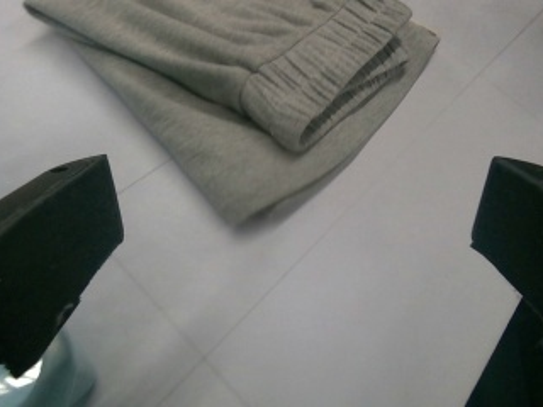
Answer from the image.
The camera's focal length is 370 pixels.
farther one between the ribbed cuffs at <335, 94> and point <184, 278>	the ribbed cuffs at <335, 94>
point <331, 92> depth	21.5 centimeters
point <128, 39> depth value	21.3 centimeters
